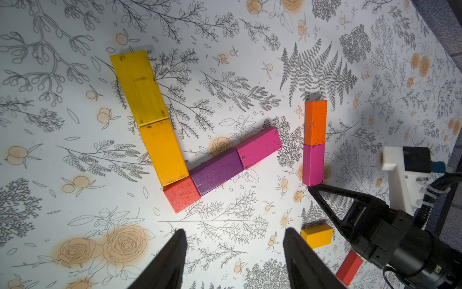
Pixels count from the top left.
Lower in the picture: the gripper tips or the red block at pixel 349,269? the red block at pixel 349,269
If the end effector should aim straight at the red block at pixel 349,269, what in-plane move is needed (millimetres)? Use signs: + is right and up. (236, -276)
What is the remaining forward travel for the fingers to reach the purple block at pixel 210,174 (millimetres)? 89
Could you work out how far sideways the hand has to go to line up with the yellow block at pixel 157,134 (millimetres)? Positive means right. -74
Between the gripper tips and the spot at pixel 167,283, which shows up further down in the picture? the spot at pixel 167,283
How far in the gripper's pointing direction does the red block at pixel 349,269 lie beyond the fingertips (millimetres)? 124
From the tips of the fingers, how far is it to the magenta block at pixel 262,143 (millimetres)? 127
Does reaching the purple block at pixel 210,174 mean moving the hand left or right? left
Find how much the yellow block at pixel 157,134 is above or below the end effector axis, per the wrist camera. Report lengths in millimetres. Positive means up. 24
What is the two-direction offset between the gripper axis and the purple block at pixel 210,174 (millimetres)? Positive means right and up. (-26, -25)
